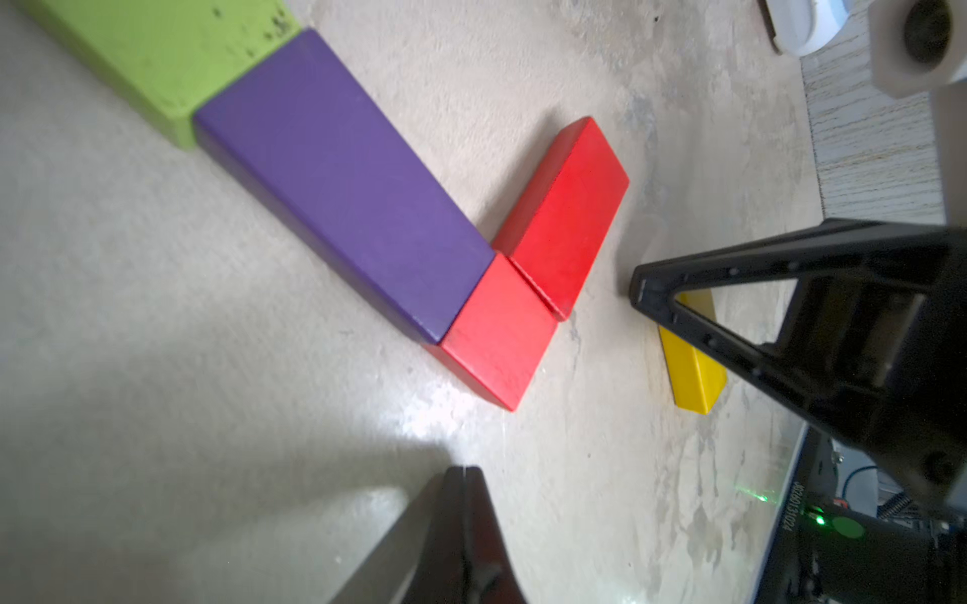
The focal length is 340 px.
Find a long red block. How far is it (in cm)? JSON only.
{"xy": [552, 233], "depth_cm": 10.3}
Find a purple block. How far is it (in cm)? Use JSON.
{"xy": [293, 129], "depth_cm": 6.3}
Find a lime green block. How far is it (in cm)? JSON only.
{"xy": [169, 51], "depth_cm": 5.4}
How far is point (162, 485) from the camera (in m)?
0.062
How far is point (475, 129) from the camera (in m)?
0.105
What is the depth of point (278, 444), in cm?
7.3
